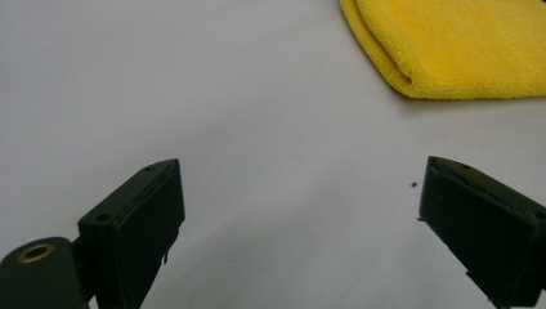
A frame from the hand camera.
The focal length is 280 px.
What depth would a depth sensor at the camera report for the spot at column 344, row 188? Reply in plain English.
Depth: 14.9 cm.
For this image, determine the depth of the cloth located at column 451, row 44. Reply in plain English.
20.7 cm, roughly.
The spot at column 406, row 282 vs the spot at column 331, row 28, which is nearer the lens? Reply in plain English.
The spot at column 406, row 282, by the look of it.
